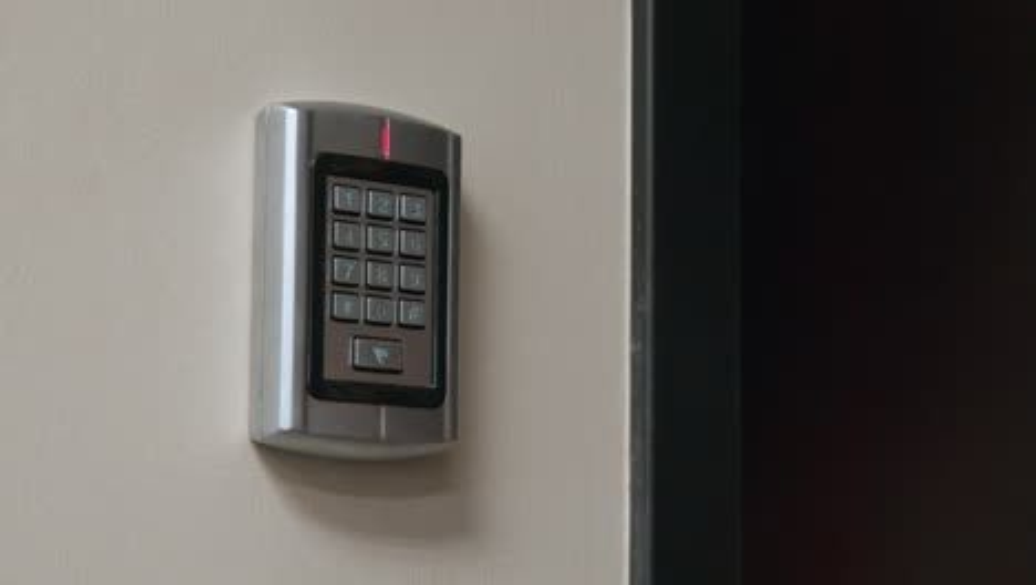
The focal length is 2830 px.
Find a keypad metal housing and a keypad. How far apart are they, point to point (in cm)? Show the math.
Keypad metal housing: at (304, 289), depth ≈ 98.3 cm
Keypad: at (379, 282), depth ≈ 99.8 cm
Difference across the image ≈ 2.6 cm
Depth difference = 99.8 - 98.3 = 1.5 cm
Distance = sqrt(difference across the image^2 + depth difference^2) = sqrt(2.6^2 + 1.5^2) = 3.0 cm
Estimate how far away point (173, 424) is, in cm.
97.1
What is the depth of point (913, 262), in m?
1.20
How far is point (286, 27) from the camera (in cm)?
101.6
